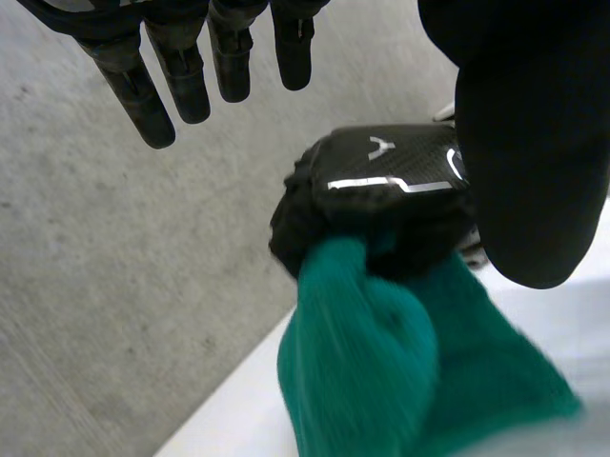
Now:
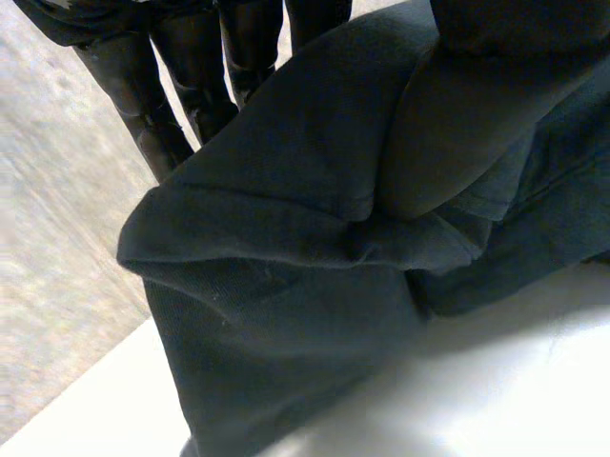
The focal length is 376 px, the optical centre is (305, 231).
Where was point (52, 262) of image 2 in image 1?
[24, 431]
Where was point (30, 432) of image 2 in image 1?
out of view
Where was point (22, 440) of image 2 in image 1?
out of view
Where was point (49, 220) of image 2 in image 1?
[27, 382]
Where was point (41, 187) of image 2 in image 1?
[24, 346]
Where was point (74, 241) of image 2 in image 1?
[52, 402]
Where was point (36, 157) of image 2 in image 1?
[24, 315]
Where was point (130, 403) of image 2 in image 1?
out of view
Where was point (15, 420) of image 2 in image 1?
out of view
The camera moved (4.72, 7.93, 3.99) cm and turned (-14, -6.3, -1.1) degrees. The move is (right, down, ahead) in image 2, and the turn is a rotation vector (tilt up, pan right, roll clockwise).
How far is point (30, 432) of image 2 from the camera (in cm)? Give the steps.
Same point in image 1: out of view, so can't triangulate
Depth ≈ 46.5 cm
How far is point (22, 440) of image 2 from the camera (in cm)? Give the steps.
Same point in image 1: out of view, so can't triangulate
Depth ≈ 45.8 cm
